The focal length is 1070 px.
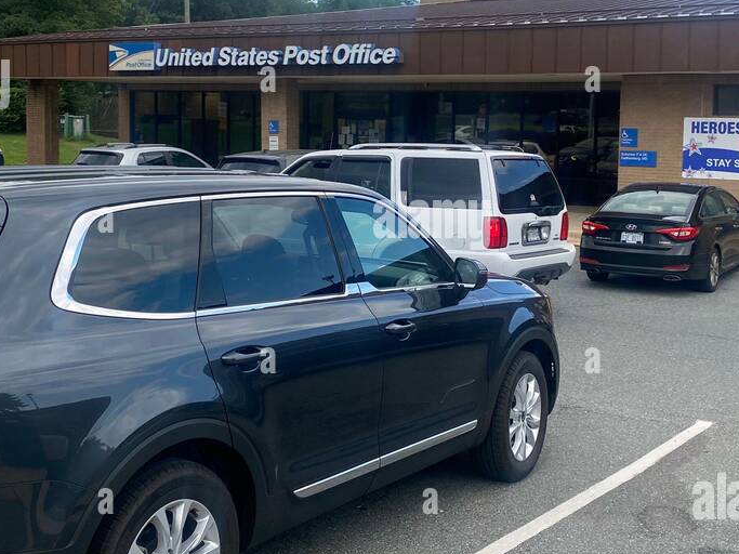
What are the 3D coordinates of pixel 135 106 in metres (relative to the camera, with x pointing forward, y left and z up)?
(33.64, 7.23, 5.29)

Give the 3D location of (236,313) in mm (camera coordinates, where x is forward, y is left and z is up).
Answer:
(4328, 532, -145)

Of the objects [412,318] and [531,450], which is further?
[531,450]

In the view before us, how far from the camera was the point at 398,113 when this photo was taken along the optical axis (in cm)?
2739

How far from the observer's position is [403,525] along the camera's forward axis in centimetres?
556

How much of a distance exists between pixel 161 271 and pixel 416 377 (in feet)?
5.13

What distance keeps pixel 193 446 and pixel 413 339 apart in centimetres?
148

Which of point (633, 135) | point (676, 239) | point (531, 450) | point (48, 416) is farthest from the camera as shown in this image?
point (633, 135)

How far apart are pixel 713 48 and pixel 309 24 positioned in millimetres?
11665

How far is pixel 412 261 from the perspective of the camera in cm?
557

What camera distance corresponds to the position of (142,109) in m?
33.4

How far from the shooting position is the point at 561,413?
787cm

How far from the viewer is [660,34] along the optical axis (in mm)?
19275

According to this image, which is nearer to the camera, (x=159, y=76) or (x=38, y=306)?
(x=38, y=306)

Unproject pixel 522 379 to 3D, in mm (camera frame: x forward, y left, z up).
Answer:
(6270, -901, -603)

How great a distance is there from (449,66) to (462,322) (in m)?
17.2

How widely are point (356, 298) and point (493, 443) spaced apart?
60.7 inches

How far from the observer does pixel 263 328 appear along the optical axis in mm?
4370

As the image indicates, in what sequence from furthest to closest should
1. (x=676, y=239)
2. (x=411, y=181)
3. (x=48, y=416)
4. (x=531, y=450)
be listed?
(x=676, y=239) > (x=411, y=181) > (x=531, y=450) > (x=48, y=416)

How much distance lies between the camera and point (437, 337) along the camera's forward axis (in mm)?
5378

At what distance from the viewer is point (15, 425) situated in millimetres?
3403

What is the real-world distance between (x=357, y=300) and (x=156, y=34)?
24.0m

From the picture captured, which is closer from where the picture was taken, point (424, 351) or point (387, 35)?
point (424, 351)
